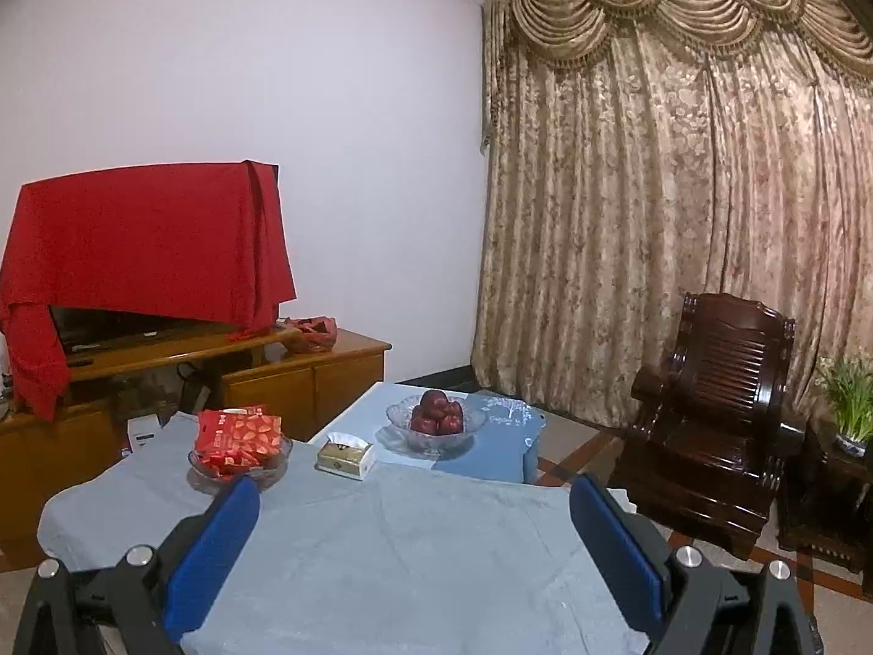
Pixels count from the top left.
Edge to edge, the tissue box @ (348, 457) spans 13.5 cm.
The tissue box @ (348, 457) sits 86.7 cm from the camera.
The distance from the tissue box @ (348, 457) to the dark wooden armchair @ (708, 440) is 158.5 cm.
